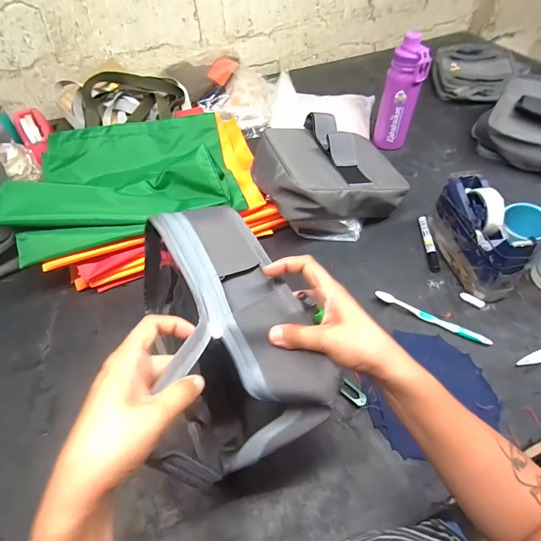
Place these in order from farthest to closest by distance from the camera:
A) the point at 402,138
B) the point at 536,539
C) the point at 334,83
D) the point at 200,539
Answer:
the point at 334,83, the point at 402,138, the point at 200,539, the point at 536,539

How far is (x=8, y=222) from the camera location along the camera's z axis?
495 millimetres

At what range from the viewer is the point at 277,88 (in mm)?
991

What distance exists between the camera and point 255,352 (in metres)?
0.297

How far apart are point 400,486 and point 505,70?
1.208 metres

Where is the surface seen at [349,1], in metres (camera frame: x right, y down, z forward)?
(0.263, -0.899, 1.074)

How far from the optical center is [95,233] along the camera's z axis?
0.549 m

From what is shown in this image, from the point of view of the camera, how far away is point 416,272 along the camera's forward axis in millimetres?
590

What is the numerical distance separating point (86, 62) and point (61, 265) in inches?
30.20

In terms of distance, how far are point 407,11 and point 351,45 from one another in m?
0.231

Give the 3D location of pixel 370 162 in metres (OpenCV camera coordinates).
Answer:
(0.199, -0.213, 0.636)

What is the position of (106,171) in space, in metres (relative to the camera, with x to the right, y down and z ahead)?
(-0.364, -0.220, 0.713)

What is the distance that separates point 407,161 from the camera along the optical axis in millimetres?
774

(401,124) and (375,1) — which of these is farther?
(375,1)

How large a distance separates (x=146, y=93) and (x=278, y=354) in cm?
79.1

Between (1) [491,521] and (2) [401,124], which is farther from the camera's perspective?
(2) [401,124]

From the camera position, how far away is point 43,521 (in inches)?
7.38

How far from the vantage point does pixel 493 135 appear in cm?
74.8

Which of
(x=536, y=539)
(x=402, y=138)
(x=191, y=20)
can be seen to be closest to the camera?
(x=536, y=539)

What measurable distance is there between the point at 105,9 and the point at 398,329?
111.0cm

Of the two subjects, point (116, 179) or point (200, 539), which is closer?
point (200, 539)

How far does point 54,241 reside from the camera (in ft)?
1.729

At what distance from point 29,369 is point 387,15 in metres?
1.485
